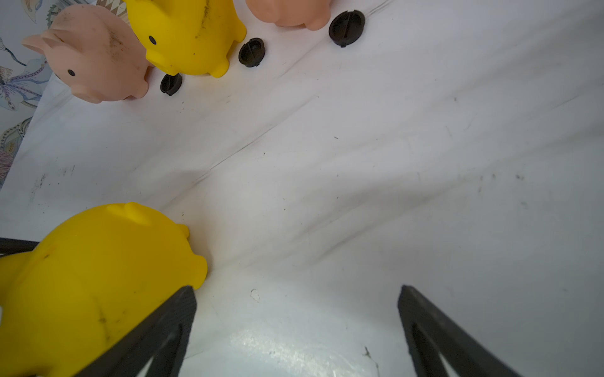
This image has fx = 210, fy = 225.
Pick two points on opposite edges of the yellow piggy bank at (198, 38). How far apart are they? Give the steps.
True size ≈ 11.5 cm
Edges: (138, 38), (243, 38)
Size in the image = 243 − 138 = 105 px
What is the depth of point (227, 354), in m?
0.18
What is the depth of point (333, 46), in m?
0.22
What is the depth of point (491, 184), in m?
0.14
